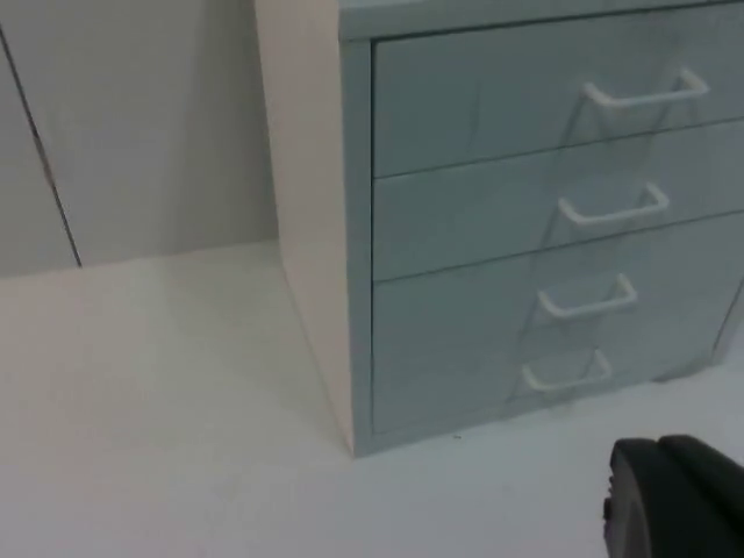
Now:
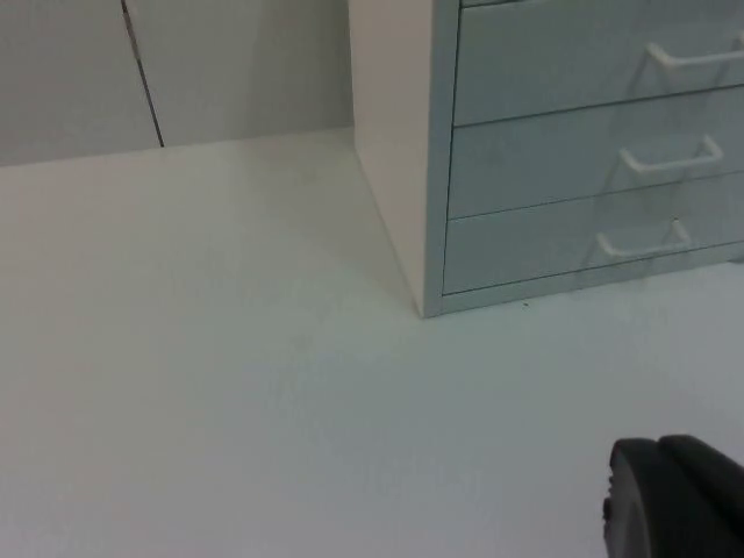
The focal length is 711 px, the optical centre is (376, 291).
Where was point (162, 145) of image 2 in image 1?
[78, 265]
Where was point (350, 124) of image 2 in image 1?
[276, 237]
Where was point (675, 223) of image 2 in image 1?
[597, 352]
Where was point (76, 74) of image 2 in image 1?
out of view
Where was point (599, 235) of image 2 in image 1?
[525, 368]
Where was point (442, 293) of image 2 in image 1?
[372, 433]
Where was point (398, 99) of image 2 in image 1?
[320, 245]
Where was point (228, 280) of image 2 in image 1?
[147, 421]
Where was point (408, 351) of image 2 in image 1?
[338, 497]
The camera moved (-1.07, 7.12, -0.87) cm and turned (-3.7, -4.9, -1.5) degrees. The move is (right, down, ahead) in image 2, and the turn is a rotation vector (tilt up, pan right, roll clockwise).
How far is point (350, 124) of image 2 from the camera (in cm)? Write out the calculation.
Same point in image 1: (276, 237)
Lens distortion: small
Without the rotation = (276, 237) rotated by (3.7, 4.9, 1.5) degrees = (339, 189)
Parallax in y = 189 - 124 = 65 px
Pixels from centre = 189 - 291 = -102 px
Depth = (focal length * move down - pixels from centre * move ahead) / parallax = (711 * 7.12 - (-102) * (-0.87)) / 65 = (5062.32 - 88.74) / 65 = 4973.58 / 65 = 76.5 cm
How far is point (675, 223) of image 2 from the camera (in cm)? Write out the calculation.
Same point in image 1: (597, 352)
Lens distortion: small
Without the rotation = (597, 352) rotated by (3.7, 4.9, 1.5) degrees = (664, 314)
Parallax in y = 314 - 223 = 91 px
Pixels from centre = 314 - 291 = 23 px
Depth = (focal length * move down - pixels from centre * move ahead) / parallax = (711 * 7.12 - 23 * (-0.87)) / 91 = (5062.32 - (-20.01)) / 91 = 5082.33 / 91 = 55.8 cm
